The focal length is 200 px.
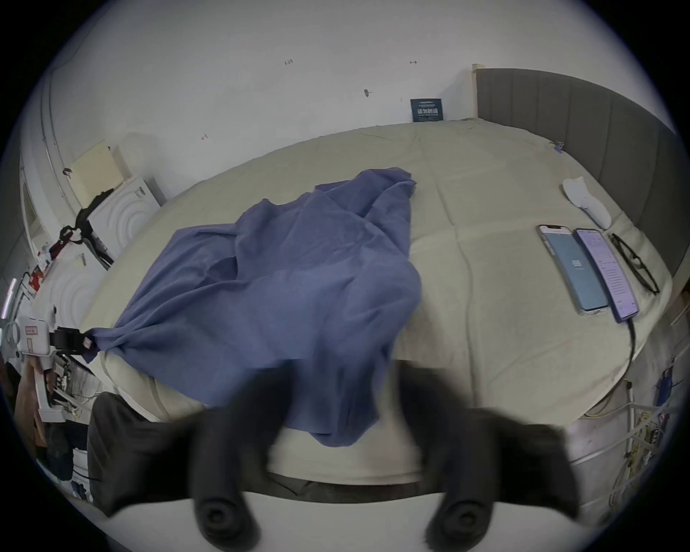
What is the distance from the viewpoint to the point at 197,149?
0.891 metres

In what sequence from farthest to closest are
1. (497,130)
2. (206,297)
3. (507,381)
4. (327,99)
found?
(327,99), (497,130), (206,297), (507,381)

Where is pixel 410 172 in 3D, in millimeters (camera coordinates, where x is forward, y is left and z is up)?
(317, -114, 182)

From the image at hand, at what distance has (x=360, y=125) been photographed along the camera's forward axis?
0.696m

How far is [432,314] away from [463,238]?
0.107 m

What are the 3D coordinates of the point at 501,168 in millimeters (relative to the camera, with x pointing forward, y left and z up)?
(283, -304, 210)

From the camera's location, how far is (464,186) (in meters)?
0.266

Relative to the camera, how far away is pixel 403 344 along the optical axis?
0.154m

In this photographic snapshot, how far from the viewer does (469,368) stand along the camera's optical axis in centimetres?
12.7

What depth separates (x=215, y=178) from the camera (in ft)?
2.282

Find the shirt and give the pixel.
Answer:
(279, 279)

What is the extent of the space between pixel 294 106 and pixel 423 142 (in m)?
0.813

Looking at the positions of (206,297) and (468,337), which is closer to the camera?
(468,337)

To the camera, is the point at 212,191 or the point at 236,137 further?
the point at 236,137

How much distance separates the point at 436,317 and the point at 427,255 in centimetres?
7.1

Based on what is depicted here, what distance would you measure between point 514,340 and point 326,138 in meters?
0.762

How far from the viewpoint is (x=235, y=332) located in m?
0.211

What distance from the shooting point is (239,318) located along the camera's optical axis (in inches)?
8.63
